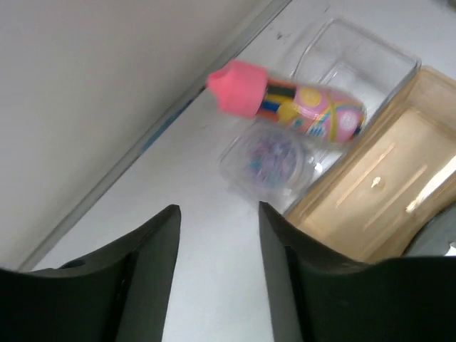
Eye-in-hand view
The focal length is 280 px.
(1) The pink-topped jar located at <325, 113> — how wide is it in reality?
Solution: It's about 32 mm across.
